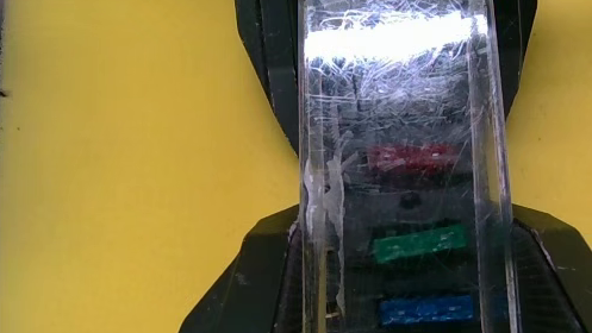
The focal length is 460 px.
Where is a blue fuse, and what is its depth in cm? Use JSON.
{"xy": [431, 309], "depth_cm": 8.9}
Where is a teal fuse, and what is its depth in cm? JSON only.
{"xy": [447, 238], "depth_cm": 9.0}
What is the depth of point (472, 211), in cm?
9.1
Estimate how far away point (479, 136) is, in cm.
9.3
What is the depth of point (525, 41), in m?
0.118
